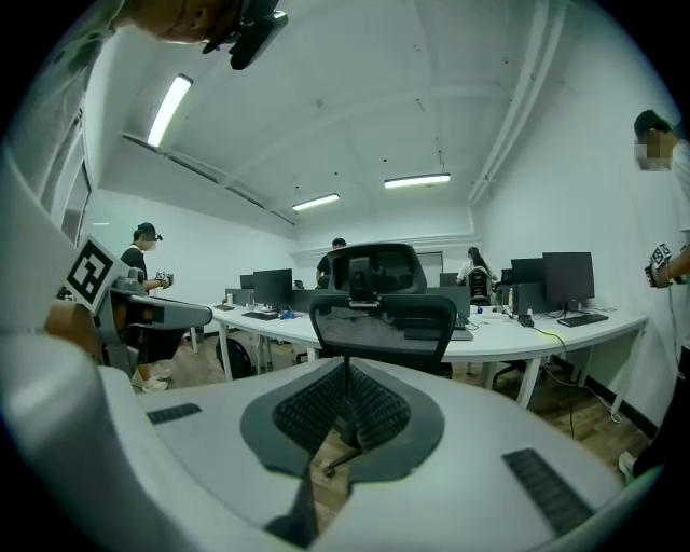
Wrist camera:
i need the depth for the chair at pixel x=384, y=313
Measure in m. It's roughly 0.481 metres from the lens.
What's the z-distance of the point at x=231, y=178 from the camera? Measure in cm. It's about 286.5 centimetres away.
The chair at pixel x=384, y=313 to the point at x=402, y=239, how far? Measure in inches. I get 151.4 inches.
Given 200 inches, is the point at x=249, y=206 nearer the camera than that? yes
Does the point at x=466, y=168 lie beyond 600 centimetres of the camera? no
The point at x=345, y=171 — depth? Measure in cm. The depth is 326.2 centimetres.
